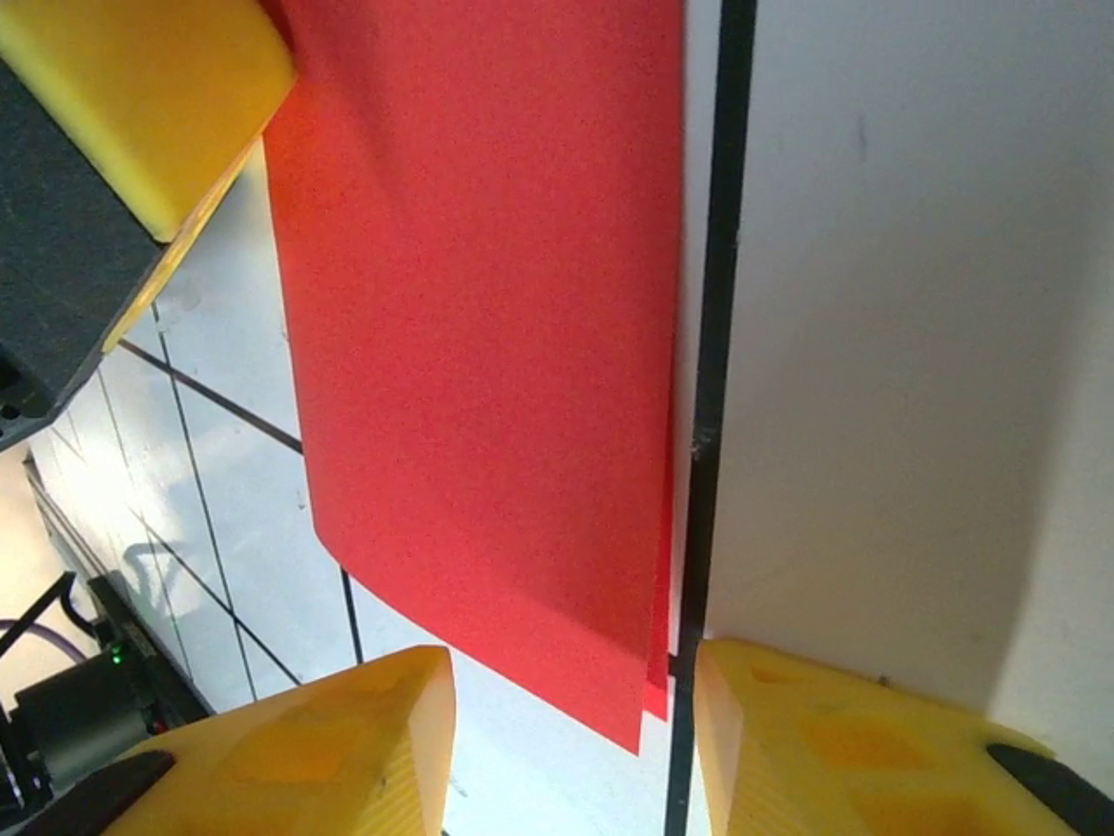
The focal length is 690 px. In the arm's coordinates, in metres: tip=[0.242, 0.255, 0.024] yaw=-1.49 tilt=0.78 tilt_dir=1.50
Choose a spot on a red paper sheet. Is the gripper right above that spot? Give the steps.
Red paper sheet: at (474, 157)
Where the gripper would land: (631, 635)
Error right in the picture ≈ -0.027 m
Error up in the picture ≈ 0.067 m
Picture right, in the arm's axes = (cos(yaw), sin(yaw)) = (cos(-1.49), sin(-1.49)) = (0.081, -0.997)
Picture up, in the arm's axes = (-sin(yaw), cos(yaw)) = (0.997, 0.081)
Move = error right * picture right + error up * picture up = -0.027 * (0.081, -0.997) + 0.067 * (0.997, 0.081) = (0.065, 0.032) m
Goal = tip + move = (0.242, 0.255) + (0.065, 0.032) = (0.307, 0.287) m
Distance to move = sqrt(0.065^2 + 0.032^2) = 0.072 m
Lined up (within 0.02 m)? 0.072 >= 0.02, so no
